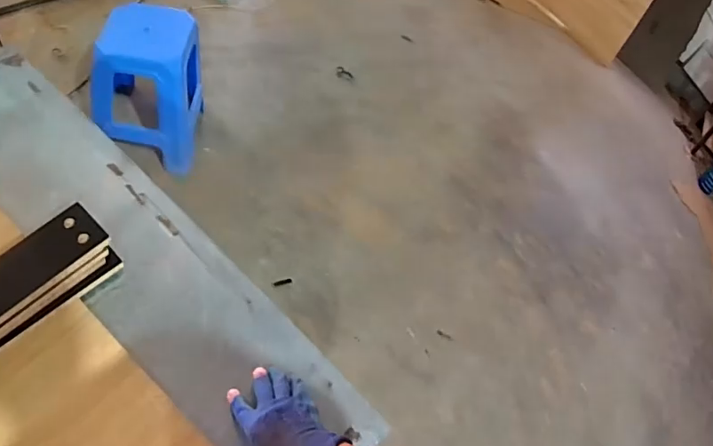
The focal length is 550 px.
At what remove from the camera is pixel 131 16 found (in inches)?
56.09

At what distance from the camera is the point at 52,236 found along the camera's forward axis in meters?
0.630

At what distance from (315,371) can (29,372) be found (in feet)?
1.274

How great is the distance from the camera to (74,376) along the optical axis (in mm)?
608

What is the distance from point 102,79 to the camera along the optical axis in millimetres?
1394

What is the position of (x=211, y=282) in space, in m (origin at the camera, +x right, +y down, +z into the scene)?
(-0.205, 0.085, 0.752)

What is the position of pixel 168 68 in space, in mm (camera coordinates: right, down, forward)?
(-515, -449, 1449)

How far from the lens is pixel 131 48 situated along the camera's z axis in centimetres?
136.7

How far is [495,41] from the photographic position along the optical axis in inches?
108.71

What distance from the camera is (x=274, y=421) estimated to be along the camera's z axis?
605mm

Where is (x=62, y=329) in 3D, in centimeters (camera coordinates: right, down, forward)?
(-38.0, 14.1, 63.1)

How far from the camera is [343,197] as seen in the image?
6.408ft

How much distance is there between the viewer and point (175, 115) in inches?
60.64
